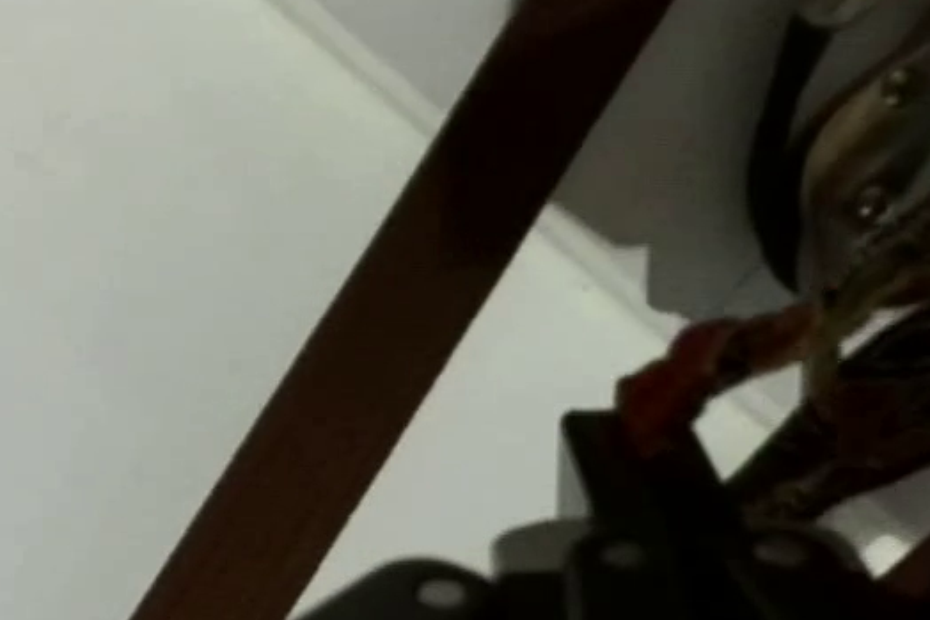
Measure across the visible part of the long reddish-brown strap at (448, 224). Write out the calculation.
True size ≈ 1.9 cm
Edges: (401, 195), (507, 262)
Size in the image = √((507 - 401)² + (262 - 195)²) = 125 px
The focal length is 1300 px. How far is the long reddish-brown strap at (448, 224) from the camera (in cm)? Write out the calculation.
Depth = focal length × true size / size in the image = 1300 × 1.9 / 125 = 19.8 cm
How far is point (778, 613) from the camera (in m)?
0.12
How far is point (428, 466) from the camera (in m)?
0.23
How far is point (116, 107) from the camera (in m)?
0.21
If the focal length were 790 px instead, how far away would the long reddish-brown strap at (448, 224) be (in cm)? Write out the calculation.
Depth = focal length × true size / size in the image = 790 × 1.9 / 125 = 12.0 cm
